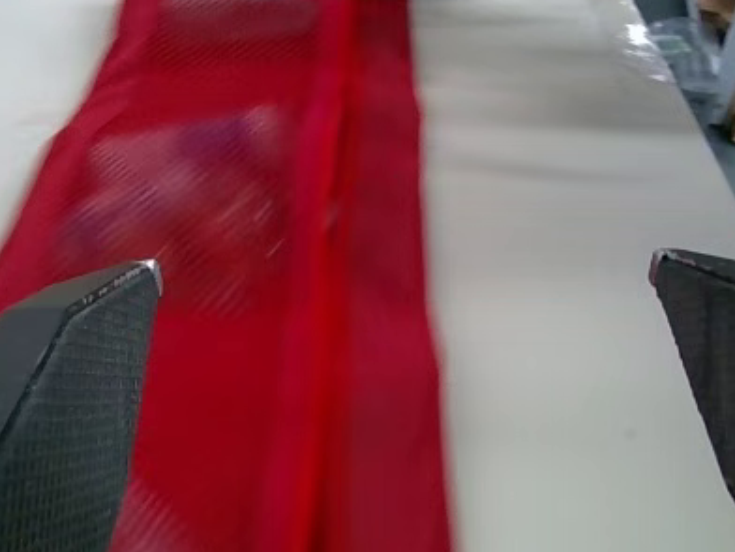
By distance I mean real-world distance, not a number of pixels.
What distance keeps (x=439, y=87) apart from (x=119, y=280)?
0.31 m

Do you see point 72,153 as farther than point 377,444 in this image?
Yes

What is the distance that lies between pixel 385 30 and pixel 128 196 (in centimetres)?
18.0

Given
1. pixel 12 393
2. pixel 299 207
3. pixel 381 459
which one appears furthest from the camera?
pixel 299 207

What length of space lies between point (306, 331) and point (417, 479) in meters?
0.06

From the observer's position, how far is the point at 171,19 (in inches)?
15.39

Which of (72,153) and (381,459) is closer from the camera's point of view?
(381,459)

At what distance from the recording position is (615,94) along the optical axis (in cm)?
37.0

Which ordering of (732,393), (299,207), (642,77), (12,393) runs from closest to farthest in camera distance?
(12,393) < (732,393) < (299,207) < (642,77)

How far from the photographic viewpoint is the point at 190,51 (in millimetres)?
372

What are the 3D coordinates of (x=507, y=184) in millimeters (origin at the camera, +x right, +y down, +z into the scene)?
(61, -40, 321)

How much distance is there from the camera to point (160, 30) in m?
0.39

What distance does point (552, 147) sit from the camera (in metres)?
0.34

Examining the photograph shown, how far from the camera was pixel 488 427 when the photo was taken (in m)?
0.24

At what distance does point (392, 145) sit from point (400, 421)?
141 mm

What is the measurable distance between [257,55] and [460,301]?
0.18 metres

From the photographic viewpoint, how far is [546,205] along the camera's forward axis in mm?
312

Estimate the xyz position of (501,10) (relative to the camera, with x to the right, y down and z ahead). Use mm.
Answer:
(80, -158, 428)

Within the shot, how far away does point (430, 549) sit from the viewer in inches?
8.33

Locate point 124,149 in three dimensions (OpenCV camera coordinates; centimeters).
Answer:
(-10.7, -5.6, 31.8)

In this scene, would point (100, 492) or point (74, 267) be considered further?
point (74, 267)

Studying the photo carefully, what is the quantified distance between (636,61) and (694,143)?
0.07 metres

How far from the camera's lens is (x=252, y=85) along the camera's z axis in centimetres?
35.2
